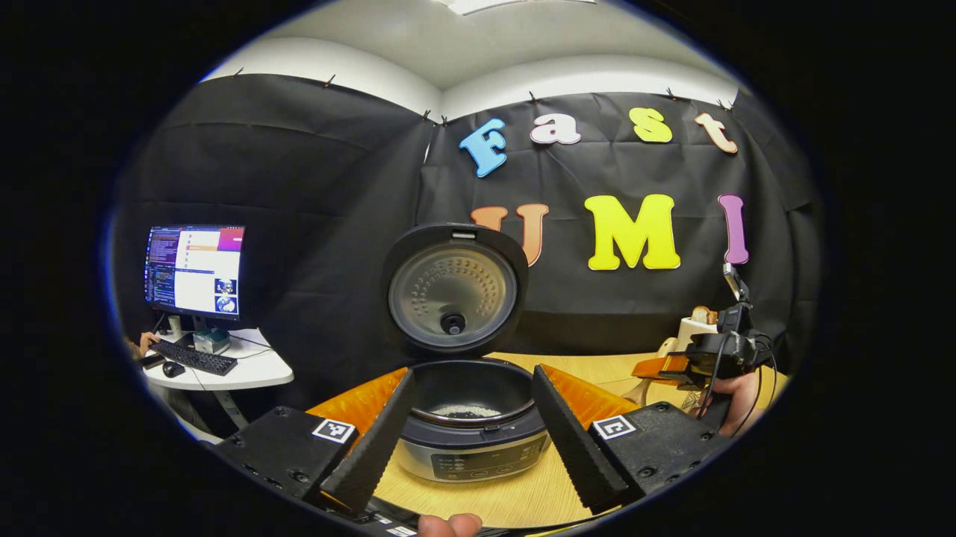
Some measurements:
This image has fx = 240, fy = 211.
Operator: Determine the physical width of the lid at x=456, y=263.
Robot: roughly 8.2 inches
